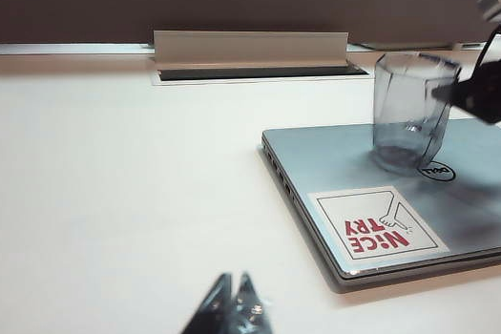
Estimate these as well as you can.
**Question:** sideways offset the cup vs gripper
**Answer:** Probably 14.0 cm to the right.

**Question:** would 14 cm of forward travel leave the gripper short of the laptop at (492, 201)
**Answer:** Yep.

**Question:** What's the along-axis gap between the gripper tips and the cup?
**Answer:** 31.8 cm.

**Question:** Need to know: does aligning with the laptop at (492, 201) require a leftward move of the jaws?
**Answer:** Nope.

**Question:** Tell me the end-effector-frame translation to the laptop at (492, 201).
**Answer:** Move 21.5 cm to the right, 19.6 cm down and 26.5 cm forward.

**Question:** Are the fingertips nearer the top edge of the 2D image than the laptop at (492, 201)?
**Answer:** Nope.

